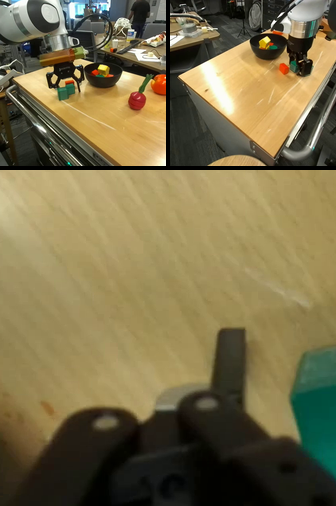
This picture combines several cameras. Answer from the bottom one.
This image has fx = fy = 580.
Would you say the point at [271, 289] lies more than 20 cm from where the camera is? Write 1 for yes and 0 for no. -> 0
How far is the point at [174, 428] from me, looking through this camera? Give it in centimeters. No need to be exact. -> 12
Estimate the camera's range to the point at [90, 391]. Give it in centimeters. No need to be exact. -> 18
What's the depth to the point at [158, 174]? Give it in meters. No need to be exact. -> 0.16
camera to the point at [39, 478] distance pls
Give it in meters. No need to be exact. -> 0.10
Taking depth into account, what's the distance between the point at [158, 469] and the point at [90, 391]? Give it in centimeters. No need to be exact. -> 7
